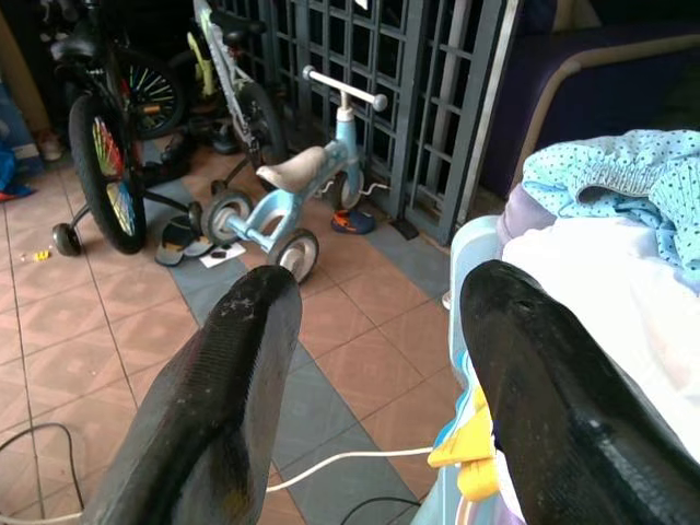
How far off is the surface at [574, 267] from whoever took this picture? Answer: Approx. 26.4 cm
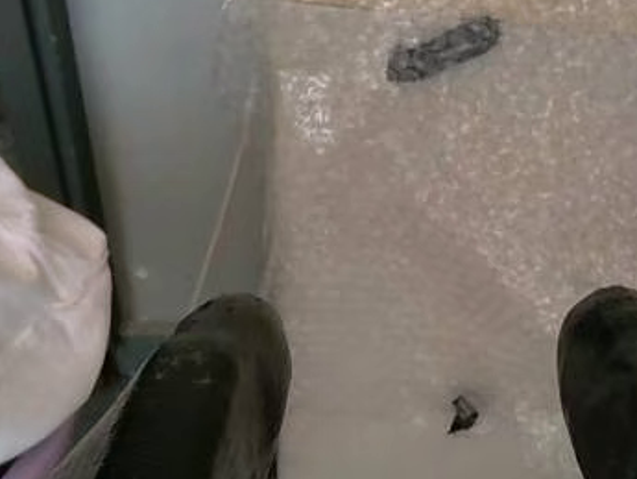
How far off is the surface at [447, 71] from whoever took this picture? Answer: Approx. 35.3 cm
